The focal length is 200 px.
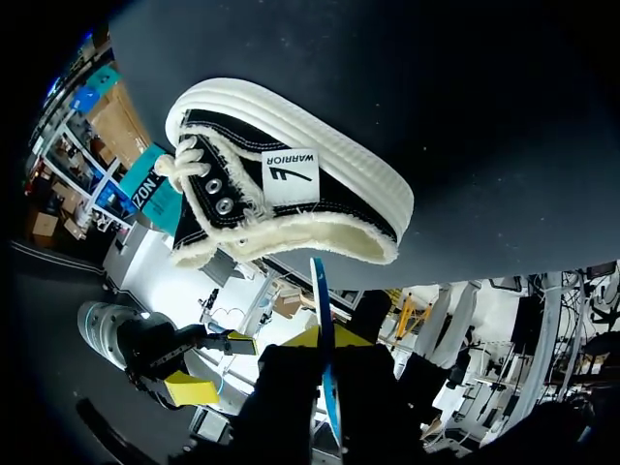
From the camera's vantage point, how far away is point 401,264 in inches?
10.08

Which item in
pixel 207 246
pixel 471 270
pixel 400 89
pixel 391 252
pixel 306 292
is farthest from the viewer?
pixel 306 292

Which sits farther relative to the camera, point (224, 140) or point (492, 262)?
point (492, 262)

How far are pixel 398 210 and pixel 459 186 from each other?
0.156ft

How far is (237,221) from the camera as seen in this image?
0.352ft

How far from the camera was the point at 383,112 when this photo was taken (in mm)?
97

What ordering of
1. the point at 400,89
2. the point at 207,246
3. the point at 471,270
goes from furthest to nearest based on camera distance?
1. the point at 471,270
2. the point at 207,246
3. the point at 400,89

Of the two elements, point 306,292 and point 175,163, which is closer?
point 175,163

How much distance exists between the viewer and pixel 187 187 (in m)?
0.109

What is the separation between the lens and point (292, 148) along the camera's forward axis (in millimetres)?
118

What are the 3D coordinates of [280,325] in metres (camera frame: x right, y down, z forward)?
(-0.648, 1.220, 2.922)

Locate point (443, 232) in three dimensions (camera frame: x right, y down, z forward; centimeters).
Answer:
(10.5, -1.3, 15.6)

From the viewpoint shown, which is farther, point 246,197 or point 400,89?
point 246,197

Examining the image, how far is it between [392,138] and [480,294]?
2.256 meters

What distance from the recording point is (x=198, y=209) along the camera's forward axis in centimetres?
10.5

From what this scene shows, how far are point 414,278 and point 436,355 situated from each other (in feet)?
5.309

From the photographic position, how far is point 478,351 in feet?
9.932

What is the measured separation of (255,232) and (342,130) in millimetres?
91

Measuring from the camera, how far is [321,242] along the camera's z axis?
6.90 inches

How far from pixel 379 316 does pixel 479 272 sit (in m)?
1.943

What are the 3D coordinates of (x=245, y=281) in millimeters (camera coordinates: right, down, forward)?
(-1085, 491, 2701)

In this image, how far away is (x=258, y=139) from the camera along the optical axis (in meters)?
0.117

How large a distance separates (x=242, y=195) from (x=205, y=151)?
51 millimetres
